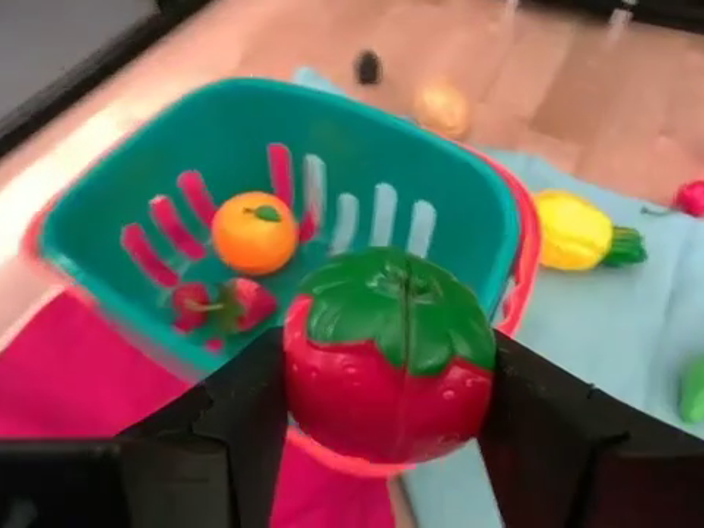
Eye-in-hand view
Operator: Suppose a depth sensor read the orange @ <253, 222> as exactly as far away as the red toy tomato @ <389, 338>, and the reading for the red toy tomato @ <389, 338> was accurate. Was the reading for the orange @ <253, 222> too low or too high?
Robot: too low
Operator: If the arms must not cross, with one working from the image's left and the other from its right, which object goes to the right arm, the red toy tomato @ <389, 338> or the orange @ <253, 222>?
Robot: the red toy tomato
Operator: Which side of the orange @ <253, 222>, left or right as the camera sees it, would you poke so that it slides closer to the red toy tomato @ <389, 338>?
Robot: left
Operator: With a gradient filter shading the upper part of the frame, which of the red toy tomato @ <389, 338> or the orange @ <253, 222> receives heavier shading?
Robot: the orange
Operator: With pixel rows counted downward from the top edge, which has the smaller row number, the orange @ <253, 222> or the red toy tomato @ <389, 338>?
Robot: the orange
